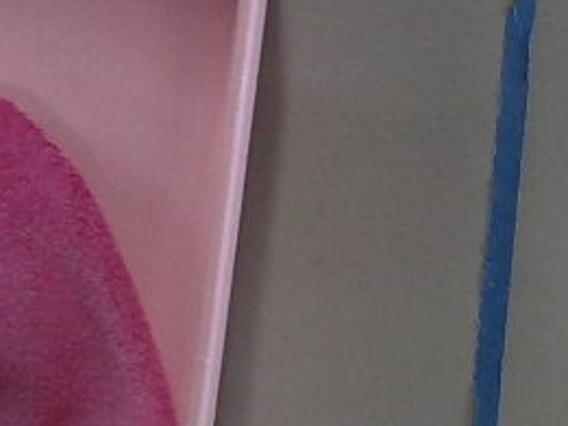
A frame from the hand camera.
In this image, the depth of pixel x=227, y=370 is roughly 35.7 centimetres.
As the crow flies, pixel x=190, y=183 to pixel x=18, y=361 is 8.0 centimetres.
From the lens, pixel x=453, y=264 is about 35.0 centimetres away.
